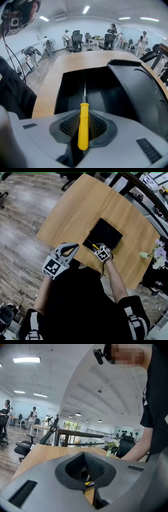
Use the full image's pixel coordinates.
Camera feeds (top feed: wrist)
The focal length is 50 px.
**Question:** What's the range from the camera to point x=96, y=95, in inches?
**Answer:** 5.5

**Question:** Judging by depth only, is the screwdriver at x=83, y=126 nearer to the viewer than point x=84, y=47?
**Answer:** yes

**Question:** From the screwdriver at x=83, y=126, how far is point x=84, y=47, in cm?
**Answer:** 454.8

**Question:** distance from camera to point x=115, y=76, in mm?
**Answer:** 95

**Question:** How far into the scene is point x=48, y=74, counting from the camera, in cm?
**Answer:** 24.4

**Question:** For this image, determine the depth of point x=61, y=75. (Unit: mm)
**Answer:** 221

